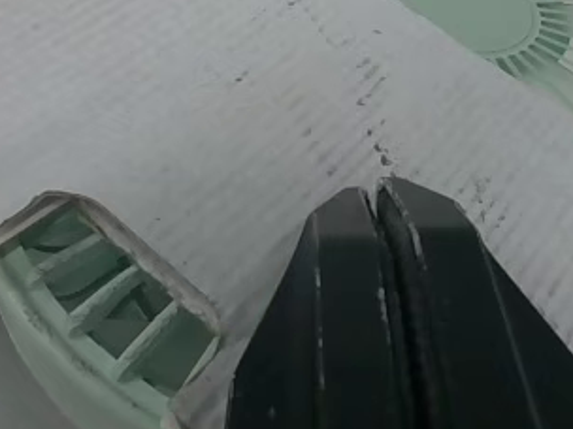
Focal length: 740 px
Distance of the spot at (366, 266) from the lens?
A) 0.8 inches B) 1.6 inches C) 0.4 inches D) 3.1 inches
D
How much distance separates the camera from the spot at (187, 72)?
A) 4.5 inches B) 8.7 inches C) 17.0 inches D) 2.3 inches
A
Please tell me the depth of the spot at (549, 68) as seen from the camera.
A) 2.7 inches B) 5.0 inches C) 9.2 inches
B
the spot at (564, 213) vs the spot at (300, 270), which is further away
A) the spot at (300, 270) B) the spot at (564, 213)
B
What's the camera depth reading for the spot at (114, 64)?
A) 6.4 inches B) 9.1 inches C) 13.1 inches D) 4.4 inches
D
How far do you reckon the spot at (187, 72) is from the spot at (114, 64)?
0.4 inches
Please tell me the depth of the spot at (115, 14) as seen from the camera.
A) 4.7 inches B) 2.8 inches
A
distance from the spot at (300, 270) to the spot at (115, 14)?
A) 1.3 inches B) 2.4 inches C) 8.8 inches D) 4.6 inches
B
